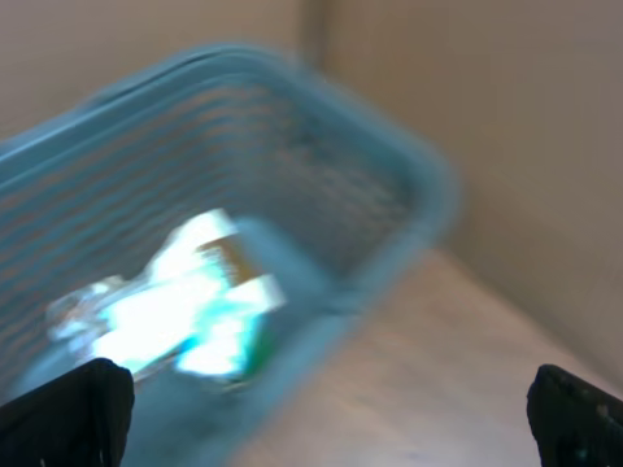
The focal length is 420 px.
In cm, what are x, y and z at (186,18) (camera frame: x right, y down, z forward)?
(-14.8, -25.4, 50.2)

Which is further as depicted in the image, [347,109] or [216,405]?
[216,405]

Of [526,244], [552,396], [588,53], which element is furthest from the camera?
[526,244]

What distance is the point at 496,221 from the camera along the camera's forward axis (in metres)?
0.550

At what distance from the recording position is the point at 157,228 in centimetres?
51.6

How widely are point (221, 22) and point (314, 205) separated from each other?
0.270m

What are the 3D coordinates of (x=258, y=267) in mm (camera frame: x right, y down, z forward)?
(-72, 47, 583)

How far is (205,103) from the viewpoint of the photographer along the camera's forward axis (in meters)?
0.460

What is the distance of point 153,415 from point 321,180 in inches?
12.43

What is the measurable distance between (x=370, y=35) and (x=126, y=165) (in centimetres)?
34.9

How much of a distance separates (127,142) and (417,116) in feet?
1.169

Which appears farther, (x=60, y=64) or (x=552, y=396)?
(x=60, y=64)

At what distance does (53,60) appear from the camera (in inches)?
16.48

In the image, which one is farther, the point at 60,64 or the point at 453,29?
the point at 453,29

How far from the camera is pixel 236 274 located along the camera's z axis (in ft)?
1.768

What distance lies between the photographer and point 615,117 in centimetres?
38.0

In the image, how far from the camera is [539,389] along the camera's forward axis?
0.298 feet

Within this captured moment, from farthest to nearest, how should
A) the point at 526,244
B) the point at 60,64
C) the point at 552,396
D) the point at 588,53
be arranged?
the point at 526,244
the point at 60,64
the point at 588,53
the point at 552,396

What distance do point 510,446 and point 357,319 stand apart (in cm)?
36.3

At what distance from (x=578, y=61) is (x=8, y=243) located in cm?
54.2

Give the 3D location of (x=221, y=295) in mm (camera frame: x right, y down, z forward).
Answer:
(-107, 74, 507)

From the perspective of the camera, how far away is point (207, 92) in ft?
1.482

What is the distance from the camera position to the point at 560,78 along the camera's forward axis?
40.0 cm
